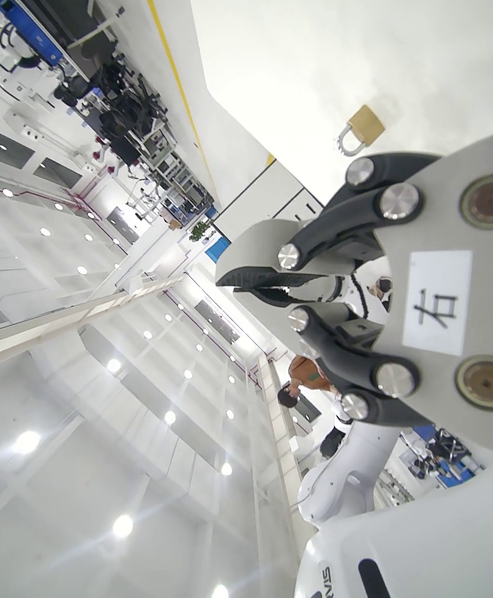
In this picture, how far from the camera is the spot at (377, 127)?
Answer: about 0.32 meters
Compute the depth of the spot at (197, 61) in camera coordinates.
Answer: about 1.87 meters
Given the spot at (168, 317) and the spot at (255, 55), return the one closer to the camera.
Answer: the spot at (255, 55)
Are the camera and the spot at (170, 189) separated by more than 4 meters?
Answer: yes
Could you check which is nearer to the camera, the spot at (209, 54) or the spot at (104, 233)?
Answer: the spot at (209, 54)
